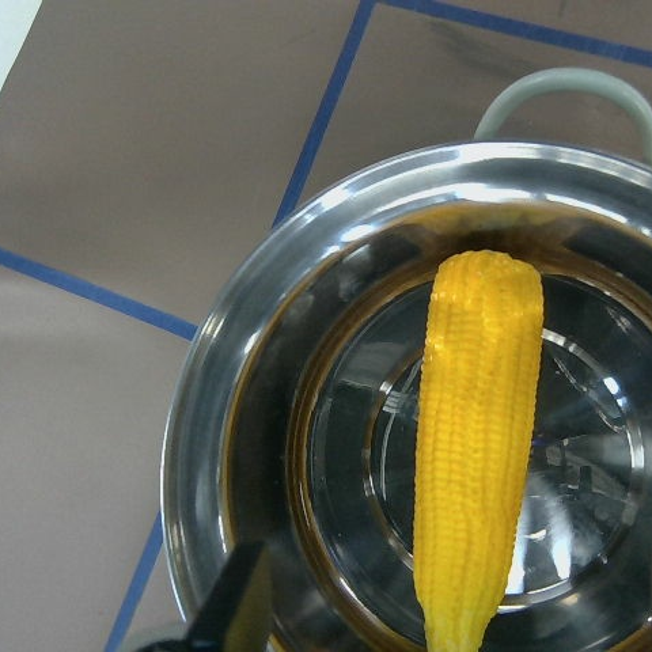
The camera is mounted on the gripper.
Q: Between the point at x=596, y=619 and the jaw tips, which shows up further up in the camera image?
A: The jaw tips are further up in the camera image.
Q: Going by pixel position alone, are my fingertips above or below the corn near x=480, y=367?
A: The fingertips appear below the corn near x=480, y=367 in the image.
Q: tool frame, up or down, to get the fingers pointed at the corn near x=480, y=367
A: You'd move up.
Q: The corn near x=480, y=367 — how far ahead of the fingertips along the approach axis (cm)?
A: 10.1 centimeters or so.
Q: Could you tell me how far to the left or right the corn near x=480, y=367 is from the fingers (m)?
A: Best guess: 0.017 meters to the right.
